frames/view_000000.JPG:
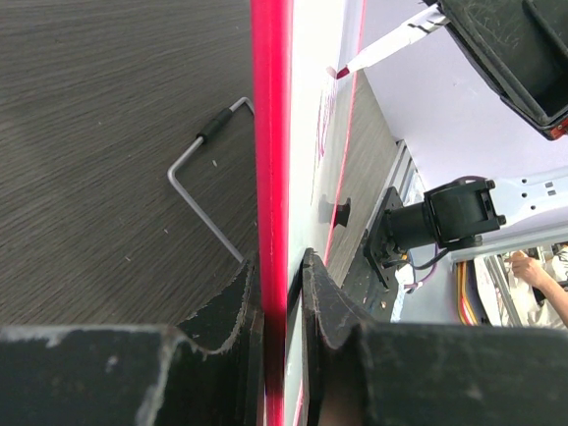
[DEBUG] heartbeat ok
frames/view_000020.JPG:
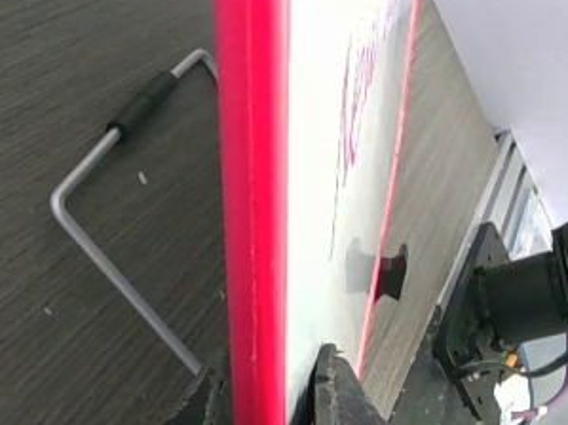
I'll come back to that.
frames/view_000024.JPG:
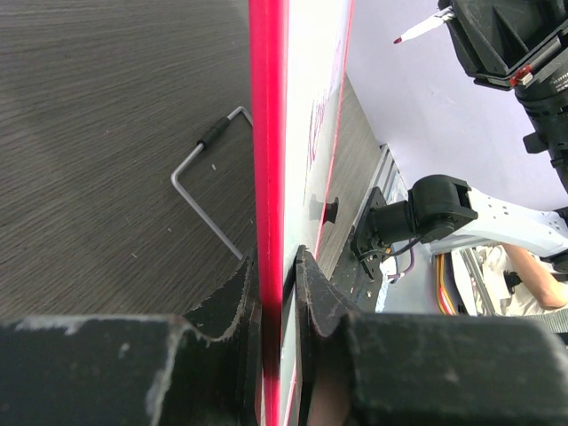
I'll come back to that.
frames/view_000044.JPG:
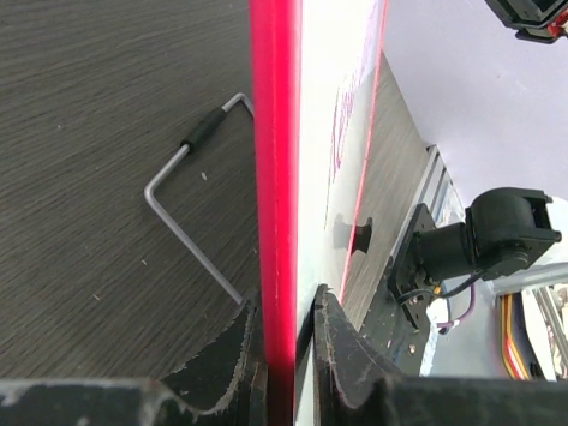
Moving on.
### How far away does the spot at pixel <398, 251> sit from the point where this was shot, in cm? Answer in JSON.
{"estimate_cm": 53.8}

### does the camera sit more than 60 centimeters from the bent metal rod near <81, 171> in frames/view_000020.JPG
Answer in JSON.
{"estimate": false}

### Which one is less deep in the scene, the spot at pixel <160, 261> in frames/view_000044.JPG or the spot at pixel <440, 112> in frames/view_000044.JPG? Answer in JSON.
{"estimate": "spot at pixel <160, 261> in frames/view_000044.JPG"}

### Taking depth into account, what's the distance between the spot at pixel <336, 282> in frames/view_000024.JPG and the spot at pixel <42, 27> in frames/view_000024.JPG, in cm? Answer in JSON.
{"estimate_cm": 36.5}

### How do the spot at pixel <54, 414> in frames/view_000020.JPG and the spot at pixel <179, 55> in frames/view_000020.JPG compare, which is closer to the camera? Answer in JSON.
{"estimate": "spot at pixel <54, 414> in frames/view_000020.JPG"}

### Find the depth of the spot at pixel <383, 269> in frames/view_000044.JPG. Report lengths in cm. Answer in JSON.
{"estimate_cm": 49.4}

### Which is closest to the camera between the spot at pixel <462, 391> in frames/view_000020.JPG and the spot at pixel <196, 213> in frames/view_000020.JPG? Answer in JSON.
{"estimate": "spot at pixel <196, 213> in frames/view_000020.JPG"}

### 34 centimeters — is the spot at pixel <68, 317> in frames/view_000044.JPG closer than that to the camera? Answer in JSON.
{"estimate": true}

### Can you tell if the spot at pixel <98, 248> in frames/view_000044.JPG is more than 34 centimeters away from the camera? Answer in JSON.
{"estimate": false}

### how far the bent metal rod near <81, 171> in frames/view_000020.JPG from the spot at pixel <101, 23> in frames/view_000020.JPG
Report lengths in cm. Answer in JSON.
{"estimate_cm": 7.7}

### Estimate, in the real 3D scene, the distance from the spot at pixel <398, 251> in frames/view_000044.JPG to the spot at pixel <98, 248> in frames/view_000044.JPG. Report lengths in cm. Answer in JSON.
{"estimate_cm": 37.9}

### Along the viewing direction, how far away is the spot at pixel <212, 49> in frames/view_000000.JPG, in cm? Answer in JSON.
{"estimate_cm": 35.4}

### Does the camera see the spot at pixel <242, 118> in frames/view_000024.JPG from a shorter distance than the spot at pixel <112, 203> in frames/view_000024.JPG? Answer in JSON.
{"estimate": false}

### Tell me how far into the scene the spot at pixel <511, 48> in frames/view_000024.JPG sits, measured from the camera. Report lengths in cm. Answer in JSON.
{"estimate_cm": 29.3}

